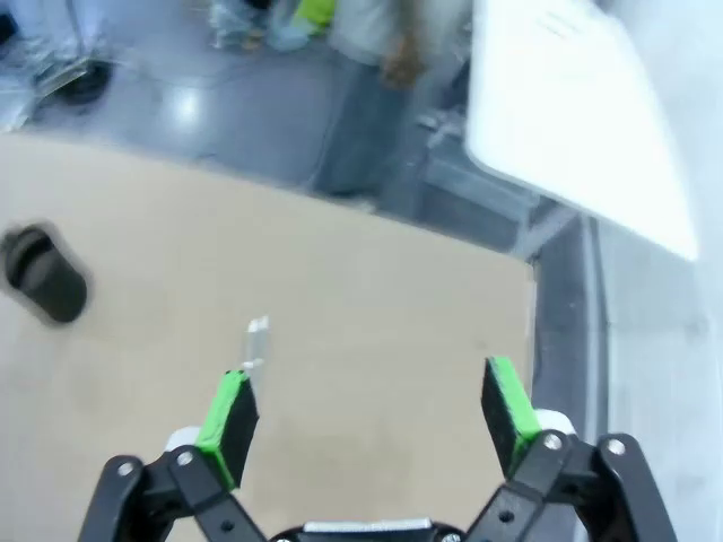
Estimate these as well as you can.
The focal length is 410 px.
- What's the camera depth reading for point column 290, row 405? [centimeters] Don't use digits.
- Forty-two centimetres
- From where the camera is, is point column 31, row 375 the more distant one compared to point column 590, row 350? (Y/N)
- N
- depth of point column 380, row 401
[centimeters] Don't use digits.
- Forty-four centimetres
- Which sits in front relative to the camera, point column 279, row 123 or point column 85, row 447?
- Point column 85, row 447
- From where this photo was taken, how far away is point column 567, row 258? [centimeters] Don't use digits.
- One hundred seventy centimetres
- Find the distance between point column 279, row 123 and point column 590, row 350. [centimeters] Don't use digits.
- One hundred sixty-six centimetres
